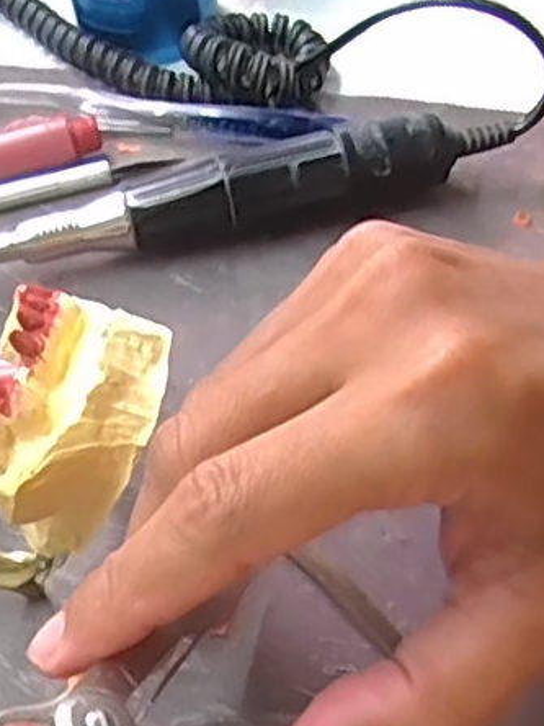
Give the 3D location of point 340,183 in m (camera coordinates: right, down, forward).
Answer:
(0.021, -0.057, 0.307)

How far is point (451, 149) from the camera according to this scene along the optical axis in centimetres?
31.8

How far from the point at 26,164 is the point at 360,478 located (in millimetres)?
225

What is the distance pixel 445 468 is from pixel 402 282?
0.034 m

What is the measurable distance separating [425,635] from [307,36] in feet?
0.835

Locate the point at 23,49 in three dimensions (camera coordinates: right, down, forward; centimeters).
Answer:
(-10.4, -13.0, 39.9)

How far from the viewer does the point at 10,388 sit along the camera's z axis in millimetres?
193

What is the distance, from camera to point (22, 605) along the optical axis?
248 mm

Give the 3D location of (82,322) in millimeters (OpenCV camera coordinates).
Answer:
(-42, -9, 211)

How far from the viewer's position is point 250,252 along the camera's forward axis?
1.034 ft

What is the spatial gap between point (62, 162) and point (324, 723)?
231 millimetres

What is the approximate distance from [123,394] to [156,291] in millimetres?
111

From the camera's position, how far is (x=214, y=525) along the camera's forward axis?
0.516 feet

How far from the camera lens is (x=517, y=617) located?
0.177m

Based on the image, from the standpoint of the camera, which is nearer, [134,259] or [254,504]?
[254,504]

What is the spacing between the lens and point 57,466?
0.196 m

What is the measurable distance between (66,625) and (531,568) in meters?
0.084

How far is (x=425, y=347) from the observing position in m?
0.160

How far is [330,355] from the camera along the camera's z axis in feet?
0.561
